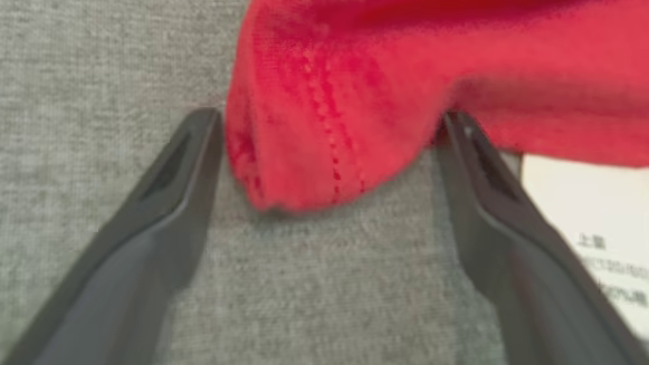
Q: Need depth of the care label near x=609, y=239 from the camera. (in centimeters) Roughly is fine. Digits only.
A: 10
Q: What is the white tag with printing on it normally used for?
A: It normally gives information about a product, such as its size or material.
Q: please estimate depth for pixel x=642, y=32
(in centimeters) Roughly is fine. Digits only.
A: 11
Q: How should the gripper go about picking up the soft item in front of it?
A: Pinch a fold of the fabric gently and lift slowly so it doesn't slip or snag.
Q: Pixel x=541, y=276 and pixel x=213, y=60: which of them is farther from the lens?
A: pixel x=213, y=60
Q: From the camera, how far is pixel x=439, y=227? (in centimeters) Roughly is fine. Digits only.
A: 10
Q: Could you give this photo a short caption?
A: A gripper's two dark fingers reach toward red fabric on a grey woven surface.
